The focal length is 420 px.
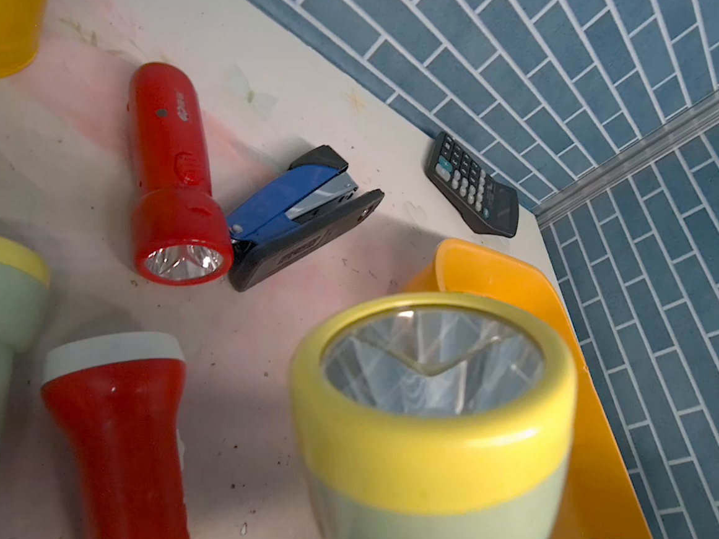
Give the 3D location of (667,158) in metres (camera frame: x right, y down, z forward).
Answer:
(0.531, -0.180, 0.644)

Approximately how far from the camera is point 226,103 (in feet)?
1.142

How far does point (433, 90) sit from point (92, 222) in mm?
441

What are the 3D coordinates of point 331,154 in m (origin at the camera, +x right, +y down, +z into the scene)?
(-0.020, -0.088, 0.359)

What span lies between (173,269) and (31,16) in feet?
0.429

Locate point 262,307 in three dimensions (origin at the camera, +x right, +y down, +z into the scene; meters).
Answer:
(-0.060, 0.024, 0.286)

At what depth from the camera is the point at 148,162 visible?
247 mm

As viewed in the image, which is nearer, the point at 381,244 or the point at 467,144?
the point at 381,244

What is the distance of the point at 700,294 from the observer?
56.8cm

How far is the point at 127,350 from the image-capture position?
7.14 inches

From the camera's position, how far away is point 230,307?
27.2 centimetres

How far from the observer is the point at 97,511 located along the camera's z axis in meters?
0.168

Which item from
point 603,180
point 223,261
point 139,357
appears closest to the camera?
point 139,357

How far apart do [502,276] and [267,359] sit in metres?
0.254

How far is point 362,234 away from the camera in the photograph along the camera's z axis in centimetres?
38.8

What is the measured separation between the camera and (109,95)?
0.285 meters

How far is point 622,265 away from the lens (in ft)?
2.215

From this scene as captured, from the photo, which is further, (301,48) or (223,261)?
(301,48)

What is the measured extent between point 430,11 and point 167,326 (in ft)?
1.372

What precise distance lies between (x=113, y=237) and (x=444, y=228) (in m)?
0.341

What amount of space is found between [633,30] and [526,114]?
162mm

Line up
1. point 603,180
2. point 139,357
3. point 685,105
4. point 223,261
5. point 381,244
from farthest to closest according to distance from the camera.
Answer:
point 603,180
point 685,105
point 381,244
point 223,261
point 139,357

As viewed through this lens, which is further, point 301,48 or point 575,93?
point 575,93
